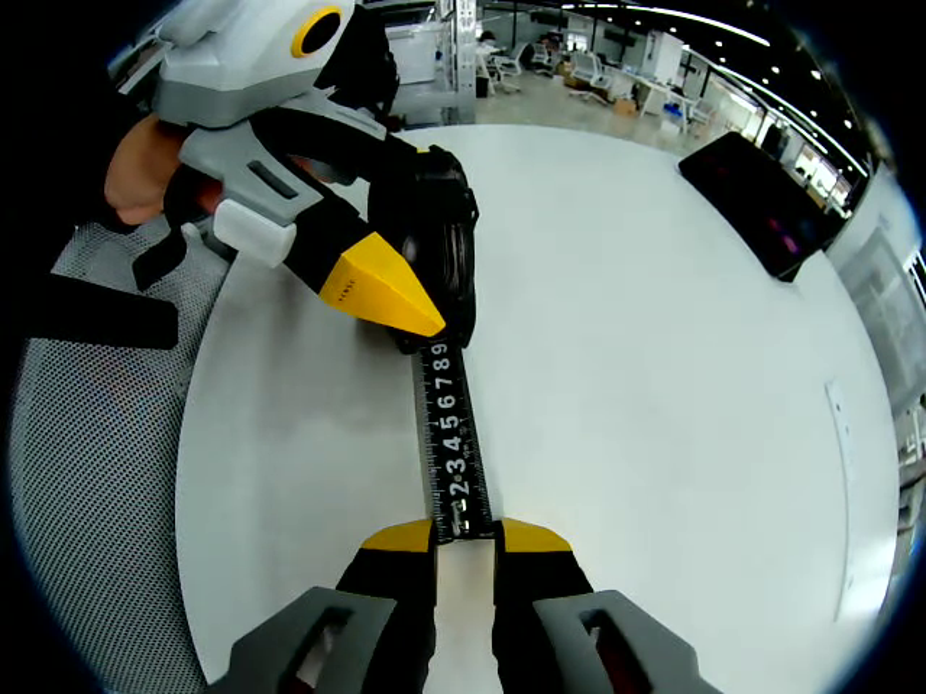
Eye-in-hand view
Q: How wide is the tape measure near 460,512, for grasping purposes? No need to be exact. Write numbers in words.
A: two centimetres
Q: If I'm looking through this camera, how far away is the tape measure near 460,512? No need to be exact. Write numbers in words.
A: eleven centimetres
